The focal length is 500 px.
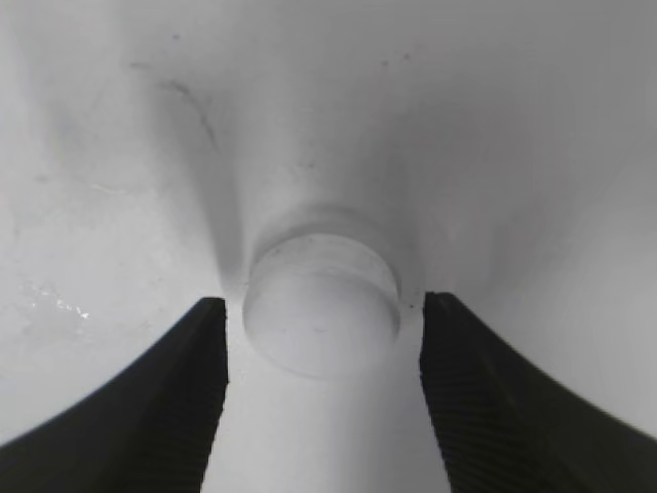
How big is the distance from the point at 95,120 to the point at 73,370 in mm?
82

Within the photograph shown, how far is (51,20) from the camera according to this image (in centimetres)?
9.9

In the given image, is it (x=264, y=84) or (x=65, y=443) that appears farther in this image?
(x=264, y=84)

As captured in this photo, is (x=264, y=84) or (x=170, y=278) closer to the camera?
(x=264, y=84)

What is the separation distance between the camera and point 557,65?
0.10 metres

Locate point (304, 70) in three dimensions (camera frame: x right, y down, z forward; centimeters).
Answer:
(-0.5, -3.2, 10.1)

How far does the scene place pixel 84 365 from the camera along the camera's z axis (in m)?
0.15

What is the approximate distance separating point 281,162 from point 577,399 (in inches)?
2.85

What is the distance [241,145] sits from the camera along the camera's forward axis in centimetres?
11.1

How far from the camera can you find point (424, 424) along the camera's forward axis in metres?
0.16

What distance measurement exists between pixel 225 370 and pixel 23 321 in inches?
2.65

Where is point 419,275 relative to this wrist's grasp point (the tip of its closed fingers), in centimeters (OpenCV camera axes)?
(2.3, -1.3, 0.6)

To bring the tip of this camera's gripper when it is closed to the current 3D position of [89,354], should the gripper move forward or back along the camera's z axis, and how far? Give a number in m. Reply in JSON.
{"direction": "forward", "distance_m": 0.027}

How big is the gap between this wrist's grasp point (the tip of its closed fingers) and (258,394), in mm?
47

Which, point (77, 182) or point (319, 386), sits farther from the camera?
point (319, 386)

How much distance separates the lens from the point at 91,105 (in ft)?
0.35

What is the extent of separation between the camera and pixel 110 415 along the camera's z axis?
7.3 centimetres

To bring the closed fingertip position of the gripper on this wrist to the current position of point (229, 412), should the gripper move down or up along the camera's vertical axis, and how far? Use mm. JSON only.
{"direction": "down", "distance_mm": 32}

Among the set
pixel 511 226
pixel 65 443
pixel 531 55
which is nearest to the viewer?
pixel 65 443

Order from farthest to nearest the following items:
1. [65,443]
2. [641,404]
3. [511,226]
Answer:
[641,404] > [511,226] > [65,443]

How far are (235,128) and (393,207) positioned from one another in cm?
4.0

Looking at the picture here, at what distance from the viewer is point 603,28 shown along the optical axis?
95mm

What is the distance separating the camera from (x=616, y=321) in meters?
0.13

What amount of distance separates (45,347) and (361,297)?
0.10m

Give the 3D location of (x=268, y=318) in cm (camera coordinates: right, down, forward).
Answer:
(-1.5, 2.1, 11.7)

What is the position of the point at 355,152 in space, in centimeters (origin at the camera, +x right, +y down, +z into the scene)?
(0.5, -1.7, 11.0)

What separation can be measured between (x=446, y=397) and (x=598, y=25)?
0.254 feet
